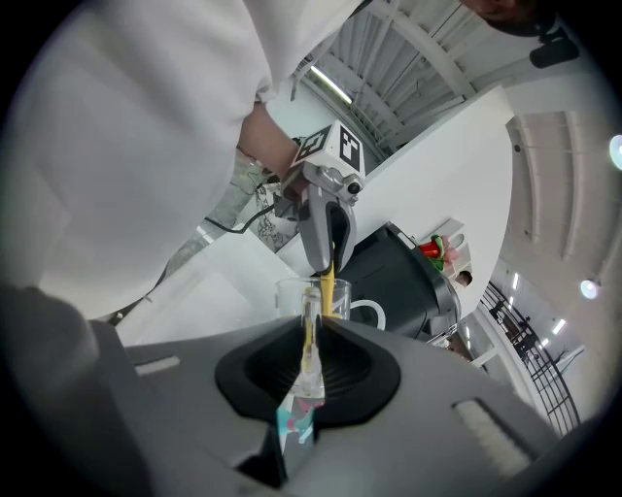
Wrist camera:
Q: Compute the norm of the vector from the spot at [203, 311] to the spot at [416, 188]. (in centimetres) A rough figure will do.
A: Approx. 108 cm
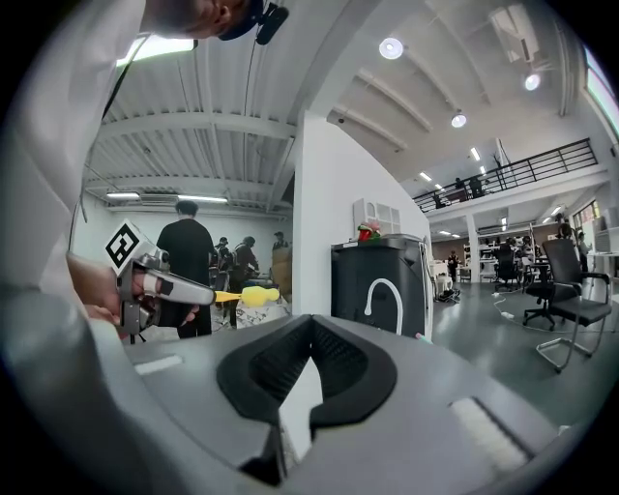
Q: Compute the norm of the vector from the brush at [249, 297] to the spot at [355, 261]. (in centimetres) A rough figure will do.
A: Approx. 81 cm
